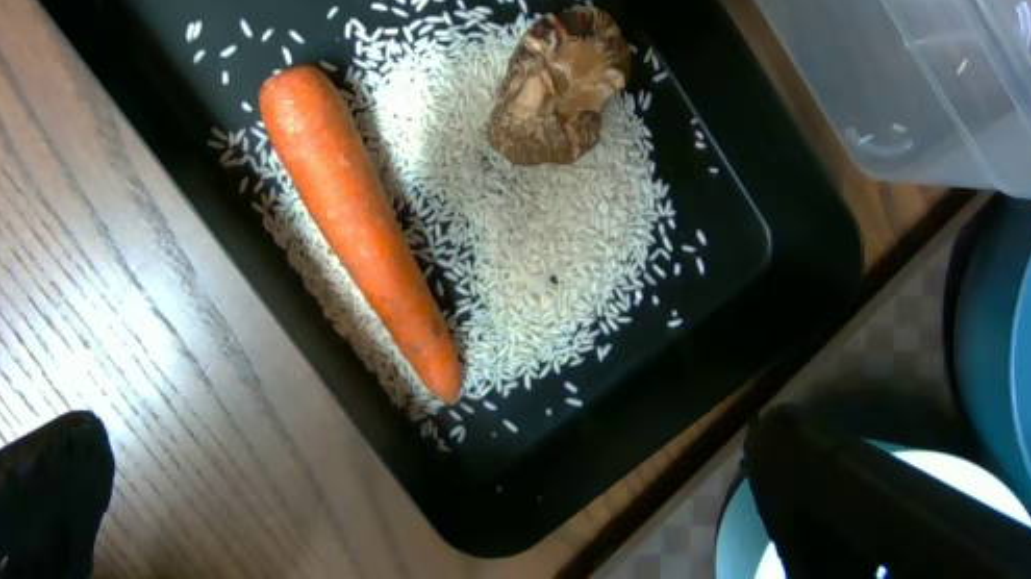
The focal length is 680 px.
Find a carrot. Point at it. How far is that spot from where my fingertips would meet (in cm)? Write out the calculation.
Where the fingertips would meet: at (425, 445), depth: about 9.5 cm
Carrot: at (309, 119), depth: about 22.5 cm
Forward = object depth - fingertip depth = 22.5 - 9.5 = 13.0 cm
Right of the fingertips: about -4.0 cm
Down from the fingertips: about -6.2 cm
Total distance = sqrt(forward^2 + right^2 + down^2) = sqrt(13.0^2 + (-4.0)^2 + (-6.2)^2) = 14.9 cm
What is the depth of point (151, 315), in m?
0.254
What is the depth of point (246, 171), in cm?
25.2
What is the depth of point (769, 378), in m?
0.286
